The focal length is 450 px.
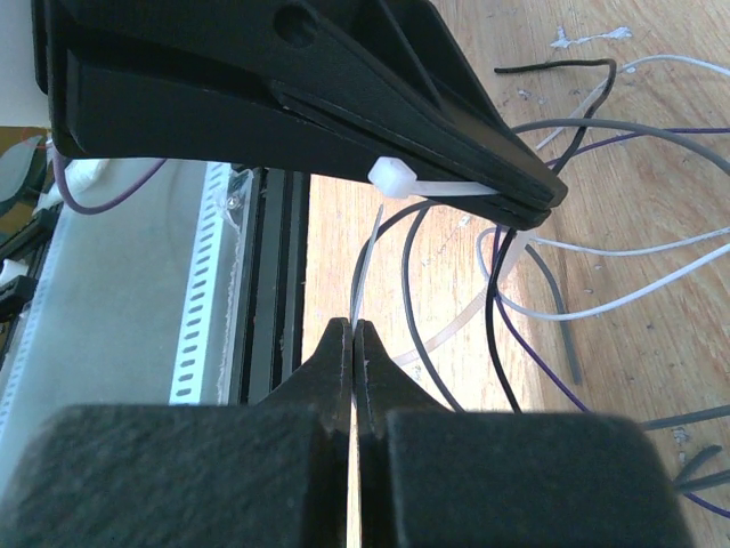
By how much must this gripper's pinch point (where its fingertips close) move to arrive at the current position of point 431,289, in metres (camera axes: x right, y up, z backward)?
(0.040, 0.011, -0.090)

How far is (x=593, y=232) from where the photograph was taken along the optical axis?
0.199 metres

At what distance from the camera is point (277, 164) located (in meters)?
0.119

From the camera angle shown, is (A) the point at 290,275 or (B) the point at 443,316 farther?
(A) the point at 290,275

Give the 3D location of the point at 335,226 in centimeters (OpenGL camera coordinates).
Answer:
(-2.1, 3.4, -29.9)

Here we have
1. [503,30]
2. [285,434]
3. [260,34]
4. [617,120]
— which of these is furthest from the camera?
[503,30]

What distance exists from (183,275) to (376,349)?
0.320 meters

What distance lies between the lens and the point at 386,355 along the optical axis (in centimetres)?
10.9

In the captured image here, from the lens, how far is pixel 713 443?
5.96 inches

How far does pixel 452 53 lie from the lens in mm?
136

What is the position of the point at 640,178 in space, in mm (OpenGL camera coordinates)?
(120, 43, -195)

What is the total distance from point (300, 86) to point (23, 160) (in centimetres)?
121.6

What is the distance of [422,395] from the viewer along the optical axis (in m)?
0.085

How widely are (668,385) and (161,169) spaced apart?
0.502 m

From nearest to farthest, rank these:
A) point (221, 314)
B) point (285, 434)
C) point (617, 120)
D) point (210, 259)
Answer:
point (285, 434), point (617, 120), point (221, 314), point (210, 259)

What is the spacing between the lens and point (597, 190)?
0.205 metres

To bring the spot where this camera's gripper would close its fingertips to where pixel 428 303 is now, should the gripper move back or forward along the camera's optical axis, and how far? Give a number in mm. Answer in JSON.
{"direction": "forward", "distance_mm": 88}

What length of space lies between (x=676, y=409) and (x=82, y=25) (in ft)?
0.679

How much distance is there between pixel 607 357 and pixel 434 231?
11.0cm

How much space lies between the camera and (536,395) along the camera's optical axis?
0.190 metres

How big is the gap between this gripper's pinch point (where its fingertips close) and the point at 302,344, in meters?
0.139

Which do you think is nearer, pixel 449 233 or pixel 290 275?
pixel 449 233

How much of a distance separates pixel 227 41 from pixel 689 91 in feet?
0.660

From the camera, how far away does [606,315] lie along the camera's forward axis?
0.606 feet

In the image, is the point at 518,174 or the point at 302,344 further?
the point at 302,344

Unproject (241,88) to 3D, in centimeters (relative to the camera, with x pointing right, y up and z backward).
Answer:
(-3.0, 4.4, -10.5)

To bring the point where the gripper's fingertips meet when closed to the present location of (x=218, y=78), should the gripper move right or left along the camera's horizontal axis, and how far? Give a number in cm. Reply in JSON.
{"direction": "left", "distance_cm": 2.9}
